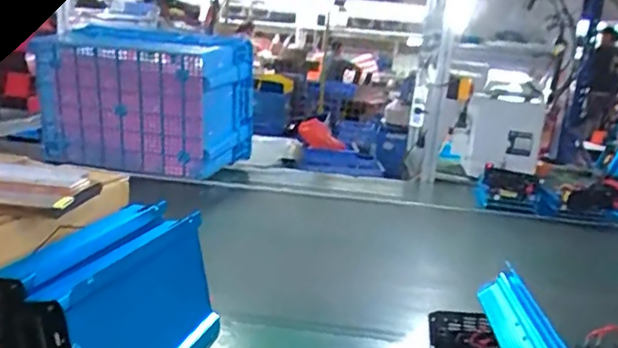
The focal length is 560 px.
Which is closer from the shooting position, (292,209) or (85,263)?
(85,263)

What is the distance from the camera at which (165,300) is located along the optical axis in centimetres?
77.5

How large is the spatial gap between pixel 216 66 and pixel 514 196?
0.97 m

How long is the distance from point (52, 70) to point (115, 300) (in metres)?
1.04

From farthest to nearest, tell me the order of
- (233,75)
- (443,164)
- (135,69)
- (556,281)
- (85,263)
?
(443,164) → (233,75) → (135,69) → (556,281) → (85,263)

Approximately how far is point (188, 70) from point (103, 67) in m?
0.27

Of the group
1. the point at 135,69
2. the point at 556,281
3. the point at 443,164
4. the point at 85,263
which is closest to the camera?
the point at 85,263

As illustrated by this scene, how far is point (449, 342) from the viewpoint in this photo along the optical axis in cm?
76.3

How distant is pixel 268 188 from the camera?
1657mm

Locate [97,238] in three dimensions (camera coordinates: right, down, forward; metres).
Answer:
(-0.296, 0.091, 0.788)

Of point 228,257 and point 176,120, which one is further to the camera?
point 176,120

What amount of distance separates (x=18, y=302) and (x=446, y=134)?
1.98 metres

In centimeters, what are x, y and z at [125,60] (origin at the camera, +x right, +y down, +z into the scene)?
(-50.6, -31.2, 155.4)

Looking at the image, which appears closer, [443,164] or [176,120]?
[176,120]

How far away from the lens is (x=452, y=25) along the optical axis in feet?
5.89

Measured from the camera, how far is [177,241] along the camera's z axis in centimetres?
76.1

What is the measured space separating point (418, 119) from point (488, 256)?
4.641 feet

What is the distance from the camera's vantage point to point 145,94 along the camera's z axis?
1.57 meters

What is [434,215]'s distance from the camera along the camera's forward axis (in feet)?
5.18

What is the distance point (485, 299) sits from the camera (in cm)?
68.9

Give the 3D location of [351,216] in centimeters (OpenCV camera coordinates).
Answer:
(12.3, 12.3, 164.9)

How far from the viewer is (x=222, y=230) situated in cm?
145.9

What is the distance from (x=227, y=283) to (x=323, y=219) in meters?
0.40
